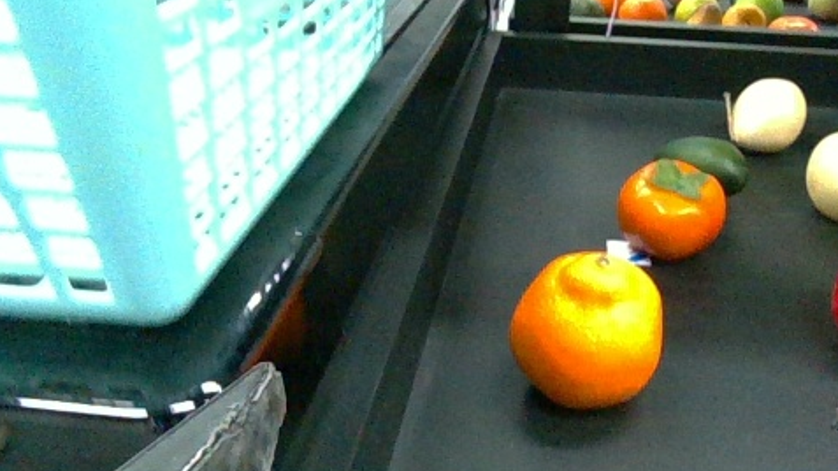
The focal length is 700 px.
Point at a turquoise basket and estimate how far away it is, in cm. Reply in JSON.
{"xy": [150, 48], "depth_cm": 19.1}
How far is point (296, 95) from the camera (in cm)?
32.3
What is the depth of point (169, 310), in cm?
23.1
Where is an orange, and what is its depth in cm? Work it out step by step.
Pixel: (587, 327)
Opposite edges: (586, 252), (586, 410)
Apparent span = 410 − 252 = 158 px
True span ≈ 9.8 cm
Distance = focal length × true span ÷ apparent span = 700 × 9.8 ÷ 158 = 43.4 cm
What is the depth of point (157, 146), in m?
0.205
